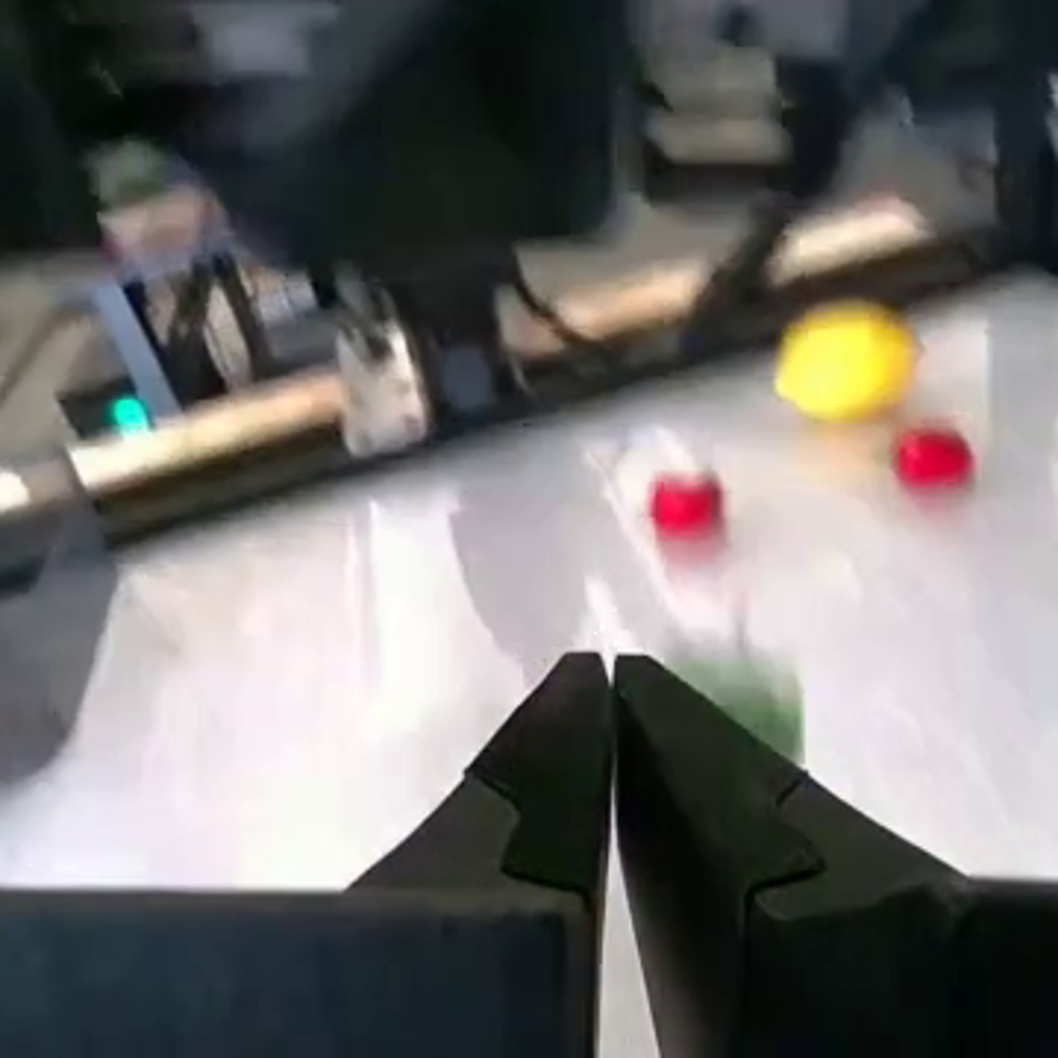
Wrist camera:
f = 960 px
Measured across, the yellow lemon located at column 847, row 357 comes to 7 cm.
